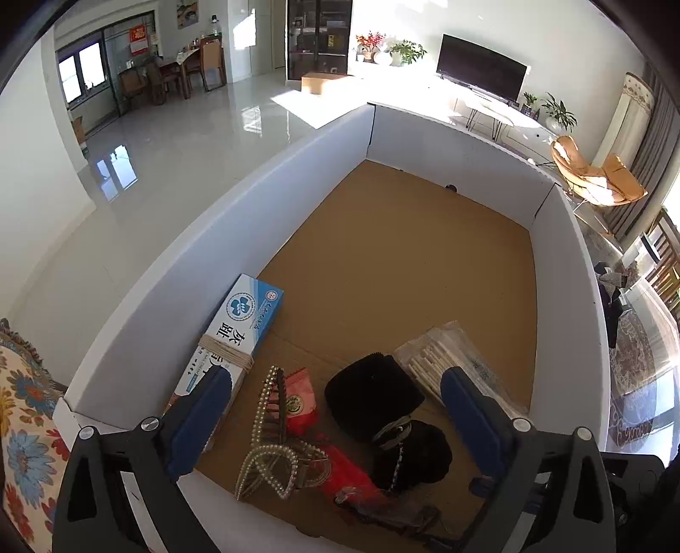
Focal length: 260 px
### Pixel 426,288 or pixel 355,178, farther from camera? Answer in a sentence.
Seen from the camera, of pixel 426,288 and pixel 355,178 the further one is pixel 355,178.

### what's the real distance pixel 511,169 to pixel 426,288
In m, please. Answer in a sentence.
Pixel 511,169 and pixel 426,288 sit about 0.235 m from each other.

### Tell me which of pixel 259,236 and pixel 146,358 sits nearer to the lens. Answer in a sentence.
Between pixel 259,236 and pixel 146,358, the one that comes first in depth is pixel 146,358.

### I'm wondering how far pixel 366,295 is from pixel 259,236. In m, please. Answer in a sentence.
Measured point to point, pixel 259,236 and pixel 366,295 are 0.107 m apart.

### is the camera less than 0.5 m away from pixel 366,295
yes

